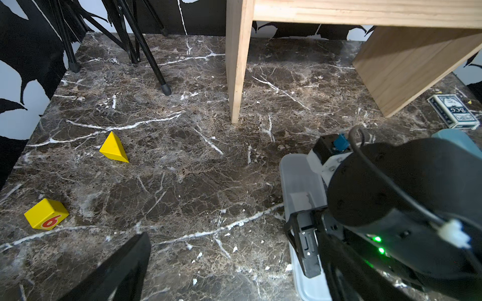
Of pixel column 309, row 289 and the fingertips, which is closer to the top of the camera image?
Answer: the fingertips
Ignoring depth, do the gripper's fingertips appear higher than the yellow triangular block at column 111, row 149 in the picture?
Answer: no
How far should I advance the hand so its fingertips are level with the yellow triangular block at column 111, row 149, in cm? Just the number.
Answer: 19.7
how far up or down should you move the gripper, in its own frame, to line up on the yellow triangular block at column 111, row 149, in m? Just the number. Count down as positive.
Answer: 0.050
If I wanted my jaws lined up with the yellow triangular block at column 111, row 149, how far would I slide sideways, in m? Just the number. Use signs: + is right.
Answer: -0.217
